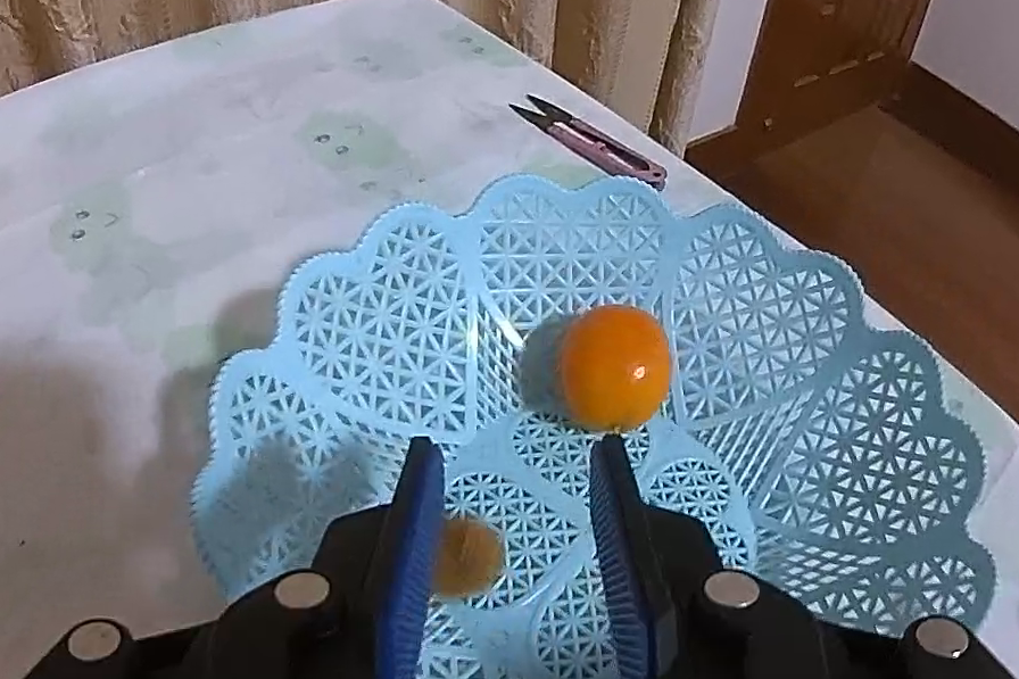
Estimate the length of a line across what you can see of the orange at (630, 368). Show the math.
Real span ≈ 3.6 cm
Edges: (560, 368), (671, 368)
Span in pixels = 671 − 560 = 111 px
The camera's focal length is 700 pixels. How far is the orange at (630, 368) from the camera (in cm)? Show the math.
Depth = focal length × real span ÷ span in pixels = 700 × 3.6 ÷ 111 = 22.7 cm
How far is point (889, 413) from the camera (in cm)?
20.1
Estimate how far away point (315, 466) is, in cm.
18.9
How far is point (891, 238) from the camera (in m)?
1.635
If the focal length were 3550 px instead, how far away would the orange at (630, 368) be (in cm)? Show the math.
Depth = focal length × real span ÷ span in pixels = 3550 × 3.6 ÷ 111 = 115.1 cm
